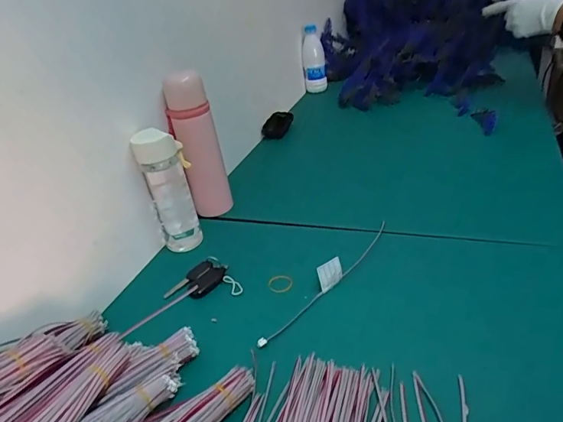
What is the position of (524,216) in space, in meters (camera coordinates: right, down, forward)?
(0.640, 0.015, 1.140)

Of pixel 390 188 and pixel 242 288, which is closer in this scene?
pixel 242 288

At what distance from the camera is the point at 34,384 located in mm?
407

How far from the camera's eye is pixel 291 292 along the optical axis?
569 millimetres

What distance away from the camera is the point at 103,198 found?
60.6 centimetres

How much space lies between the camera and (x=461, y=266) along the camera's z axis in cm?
60.5

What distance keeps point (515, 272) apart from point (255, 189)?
2.181 ft

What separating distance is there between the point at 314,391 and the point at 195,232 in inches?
13.92

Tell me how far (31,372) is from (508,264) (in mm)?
577

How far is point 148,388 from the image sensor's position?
1.347 ft

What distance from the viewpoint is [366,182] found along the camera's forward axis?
1001 millimetres

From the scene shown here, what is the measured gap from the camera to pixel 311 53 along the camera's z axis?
1.18m

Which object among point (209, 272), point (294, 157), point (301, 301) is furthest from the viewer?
point (294, 157)

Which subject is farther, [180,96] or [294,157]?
[294,157]

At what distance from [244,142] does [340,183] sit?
0.25 meters

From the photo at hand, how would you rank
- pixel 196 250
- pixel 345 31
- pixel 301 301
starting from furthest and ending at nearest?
pixel 345 31 > pixel 196 250 > pixel 301 301

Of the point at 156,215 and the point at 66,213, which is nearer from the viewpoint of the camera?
the point at 66,213

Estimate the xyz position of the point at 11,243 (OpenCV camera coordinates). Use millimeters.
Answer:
(-326, 39, 522)

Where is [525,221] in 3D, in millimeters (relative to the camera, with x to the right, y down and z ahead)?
(648, 27, 1151)

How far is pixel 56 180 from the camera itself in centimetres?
57.2

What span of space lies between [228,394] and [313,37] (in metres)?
1.00

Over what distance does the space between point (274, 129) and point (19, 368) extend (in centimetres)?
71.7

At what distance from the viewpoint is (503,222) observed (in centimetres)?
114.9
